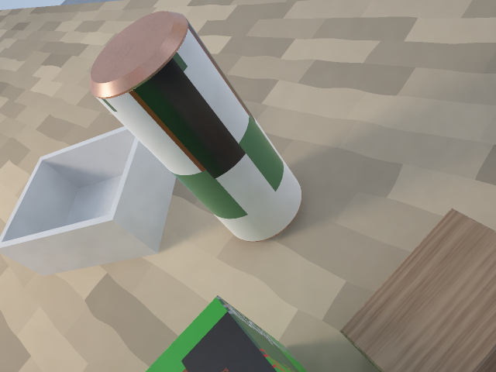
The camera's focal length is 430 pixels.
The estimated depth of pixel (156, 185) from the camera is 319 millimeters.
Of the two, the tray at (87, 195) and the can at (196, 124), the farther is the tray.
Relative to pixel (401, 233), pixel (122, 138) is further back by 116 millimeters.
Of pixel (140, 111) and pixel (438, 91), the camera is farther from pixel (438, 91).
